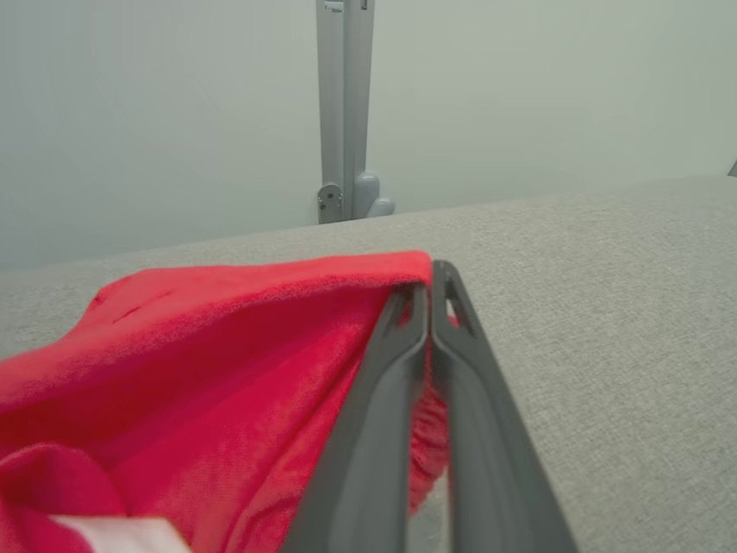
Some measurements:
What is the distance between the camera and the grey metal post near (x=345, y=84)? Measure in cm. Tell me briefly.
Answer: In camera coordinates, the grey metal post near (x=345, y=84) has a depth of 54.8 cm.
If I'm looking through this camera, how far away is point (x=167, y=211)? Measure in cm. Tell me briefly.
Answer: Point (x=167, y=211) is at a depth of 57.1 cm.
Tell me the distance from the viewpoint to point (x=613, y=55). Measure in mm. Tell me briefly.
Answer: Relative to the camera, point (x=613, y=55) sits at a depth of 638 mm.
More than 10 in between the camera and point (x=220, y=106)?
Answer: Yes.
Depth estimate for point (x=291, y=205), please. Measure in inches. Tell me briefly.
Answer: Seen from the camera, point (x=291, y=205) lies at a depth of 24.9 in.
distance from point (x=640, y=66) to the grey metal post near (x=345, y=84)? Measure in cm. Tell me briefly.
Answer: A string stretched from point (x=640, y=66) to the grey metal post near (x=345, y=84) would measure 53.7 cm.
